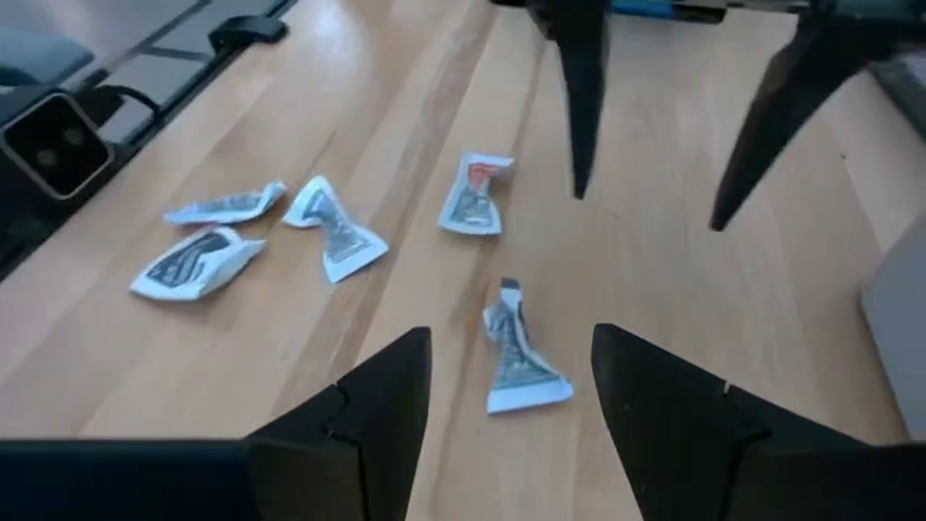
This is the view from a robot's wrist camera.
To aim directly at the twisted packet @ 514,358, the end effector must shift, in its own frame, down.
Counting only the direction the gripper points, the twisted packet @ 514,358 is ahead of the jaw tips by 0.073 m.
